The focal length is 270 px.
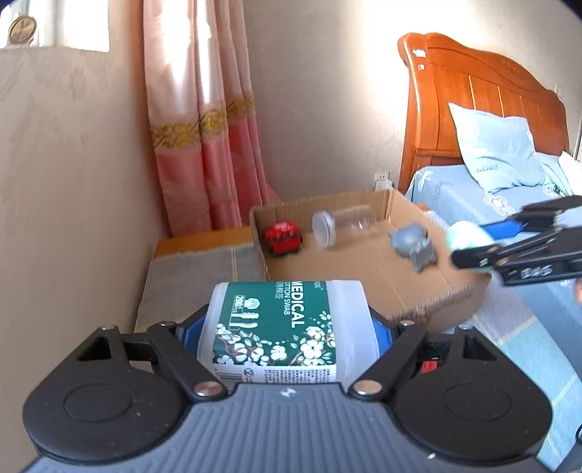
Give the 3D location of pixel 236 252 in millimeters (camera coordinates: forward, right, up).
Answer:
(426, -80, -14)

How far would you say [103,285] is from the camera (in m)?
0.264

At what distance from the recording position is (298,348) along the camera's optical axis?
0.319 ft

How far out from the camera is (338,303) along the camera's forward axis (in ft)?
0.368

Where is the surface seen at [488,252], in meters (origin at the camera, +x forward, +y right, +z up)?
(0.166, 0.154, -0.007)

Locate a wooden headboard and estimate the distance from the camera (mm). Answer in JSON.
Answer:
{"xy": [473, 106], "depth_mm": 922}

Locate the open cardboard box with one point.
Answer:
[437,291]

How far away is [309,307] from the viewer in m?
0.110

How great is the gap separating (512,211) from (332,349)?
103.6 centimetres

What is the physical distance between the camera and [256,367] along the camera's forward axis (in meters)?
0.095

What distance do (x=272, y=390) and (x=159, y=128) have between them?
0.513 m

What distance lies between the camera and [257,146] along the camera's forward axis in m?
0.764

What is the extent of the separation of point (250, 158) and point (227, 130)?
19.1cm

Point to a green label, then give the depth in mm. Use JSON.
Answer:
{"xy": [280, 324], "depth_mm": 105}

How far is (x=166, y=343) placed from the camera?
0.255 feet

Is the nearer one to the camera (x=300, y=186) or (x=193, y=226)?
(x=193, y=226)

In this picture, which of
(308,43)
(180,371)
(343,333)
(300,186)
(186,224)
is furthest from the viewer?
(300,186)

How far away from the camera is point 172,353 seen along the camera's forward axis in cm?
7.3

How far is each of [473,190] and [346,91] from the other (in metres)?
0.651

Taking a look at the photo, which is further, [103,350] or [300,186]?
[300,186]

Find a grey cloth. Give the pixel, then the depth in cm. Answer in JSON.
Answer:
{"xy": [189, 277], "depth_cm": 37.7}
